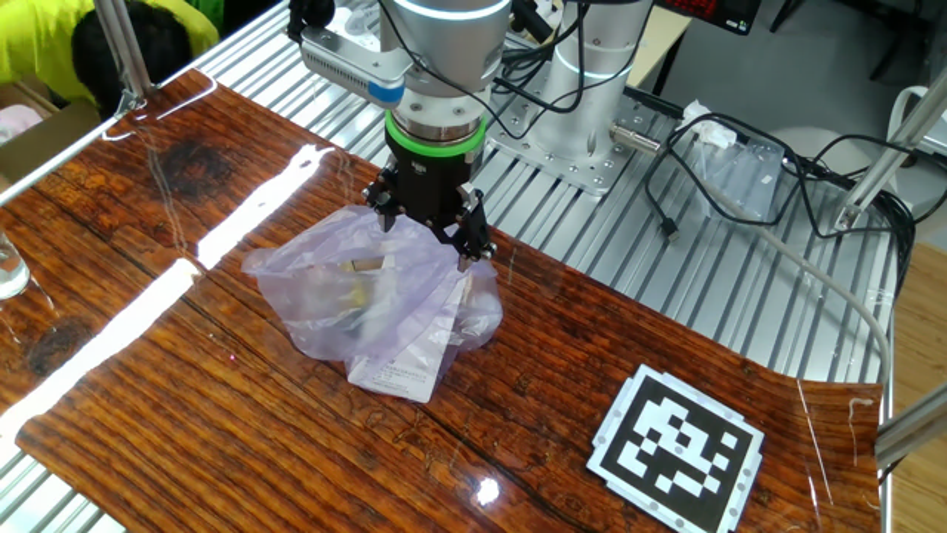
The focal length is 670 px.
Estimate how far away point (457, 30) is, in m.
0.479
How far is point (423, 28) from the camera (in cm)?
47.3
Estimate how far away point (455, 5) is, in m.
0.451
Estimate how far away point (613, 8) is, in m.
0.929
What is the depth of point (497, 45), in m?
0.501
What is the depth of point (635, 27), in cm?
95.8
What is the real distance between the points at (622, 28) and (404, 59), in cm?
55.5
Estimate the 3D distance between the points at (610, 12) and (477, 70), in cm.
51.2
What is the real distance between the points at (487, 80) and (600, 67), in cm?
53.4
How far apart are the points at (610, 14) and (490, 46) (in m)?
0.513
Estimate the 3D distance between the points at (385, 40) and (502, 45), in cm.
8.8
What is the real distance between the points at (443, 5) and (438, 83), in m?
0.066
